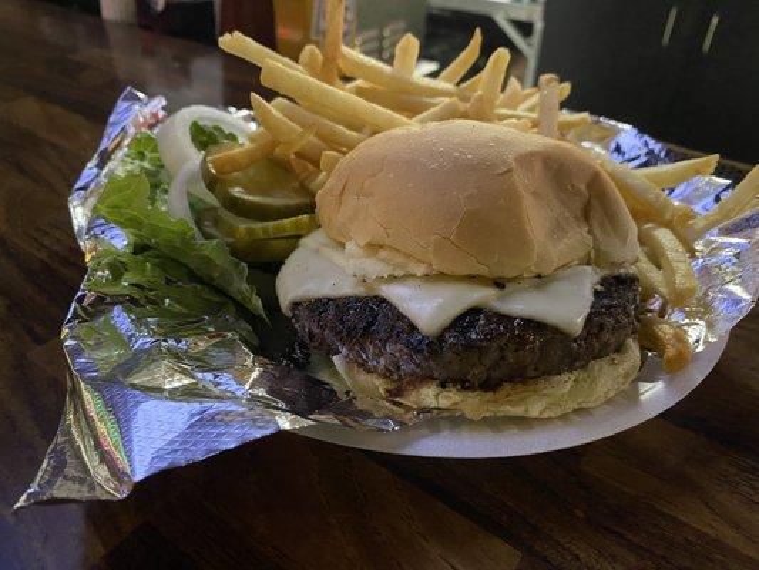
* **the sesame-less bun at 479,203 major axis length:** 0.105 metres
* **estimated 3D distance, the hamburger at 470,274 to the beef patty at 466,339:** 0.024 metres
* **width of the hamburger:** 0.114 metres
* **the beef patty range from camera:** 0.308 metres
